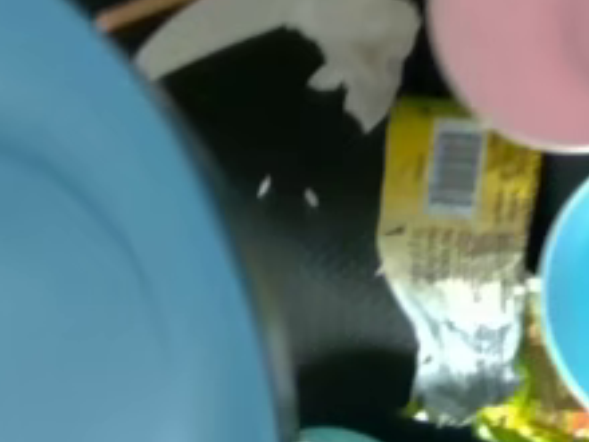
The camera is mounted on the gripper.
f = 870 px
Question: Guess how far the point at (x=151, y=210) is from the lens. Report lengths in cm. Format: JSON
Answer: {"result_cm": 16.5}

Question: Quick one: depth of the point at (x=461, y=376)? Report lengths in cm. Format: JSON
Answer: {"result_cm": 28.9}

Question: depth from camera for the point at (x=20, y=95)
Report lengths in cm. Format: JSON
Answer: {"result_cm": 17.7}

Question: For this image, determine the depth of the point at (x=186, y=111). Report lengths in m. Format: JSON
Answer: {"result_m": 0.364}

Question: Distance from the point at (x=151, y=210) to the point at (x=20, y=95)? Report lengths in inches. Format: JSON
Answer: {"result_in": 1.5}

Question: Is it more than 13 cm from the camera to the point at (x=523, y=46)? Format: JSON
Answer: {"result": true}

